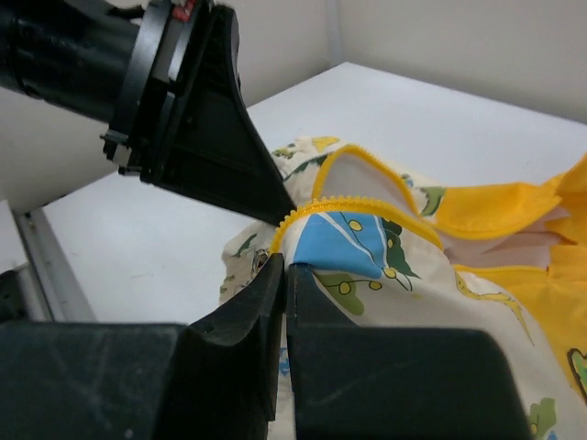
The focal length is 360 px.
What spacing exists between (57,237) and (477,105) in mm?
713

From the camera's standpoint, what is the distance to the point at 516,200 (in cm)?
35.6

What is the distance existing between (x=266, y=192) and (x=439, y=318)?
11.1 centimetres

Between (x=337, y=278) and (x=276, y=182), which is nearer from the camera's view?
(x=337, y=278)

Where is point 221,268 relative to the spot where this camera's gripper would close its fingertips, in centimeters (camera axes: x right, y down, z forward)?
(-8.9, 4.1, 27.7)

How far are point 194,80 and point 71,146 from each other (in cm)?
55.0

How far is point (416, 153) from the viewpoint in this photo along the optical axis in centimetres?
55.1

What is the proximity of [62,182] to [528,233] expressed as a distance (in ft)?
2.31

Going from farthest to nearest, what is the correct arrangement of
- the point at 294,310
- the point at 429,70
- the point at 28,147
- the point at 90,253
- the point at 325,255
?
1. the point at 429,70
2. the point at 28,147
3. the point at 90,253
4. the point at 325,255
5. the point at 294,310

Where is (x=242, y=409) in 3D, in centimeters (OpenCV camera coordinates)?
(-1.0, 3.3, 6.1)

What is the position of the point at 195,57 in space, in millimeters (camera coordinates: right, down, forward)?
(-53, -81, 180)

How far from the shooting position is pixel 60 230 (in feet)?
1.70

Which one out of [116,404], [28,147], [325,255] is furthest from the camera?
[28,147]

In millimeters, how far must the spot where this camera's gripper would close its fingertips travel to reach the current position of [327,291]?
23

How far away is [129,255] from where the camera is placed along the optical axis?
0.46 m

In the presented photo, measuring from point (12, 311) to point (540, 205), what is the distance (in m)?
0.56

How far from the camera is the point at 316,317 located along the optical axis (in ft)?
0.27

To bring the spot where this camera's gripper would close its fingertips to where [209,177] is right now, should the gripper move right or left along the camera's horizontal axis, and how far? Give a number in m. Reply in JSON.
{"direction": "left", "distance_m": 0.045}

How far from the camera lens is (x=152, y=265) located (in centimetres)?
44.3

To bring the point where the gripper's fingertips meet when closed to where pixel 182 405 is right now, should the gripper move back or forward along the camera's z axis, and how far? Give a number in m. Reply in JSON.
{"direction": "back", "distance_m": 0.114}

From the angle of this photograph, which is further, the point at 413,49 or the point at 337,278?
the point at 413,49

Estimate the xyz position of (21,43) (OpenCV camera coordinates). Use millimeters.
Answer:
(-133, -83, 169)

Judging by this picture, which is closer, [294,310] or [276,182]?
[294,310]

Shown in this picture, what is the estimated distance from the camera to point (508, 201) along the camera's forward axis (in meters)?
0.36

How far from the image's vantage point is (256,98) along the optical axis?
31.83 inches

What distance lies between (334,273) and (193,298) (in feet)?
0.99

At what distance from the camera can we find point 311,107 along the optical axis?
70.8 centimetres
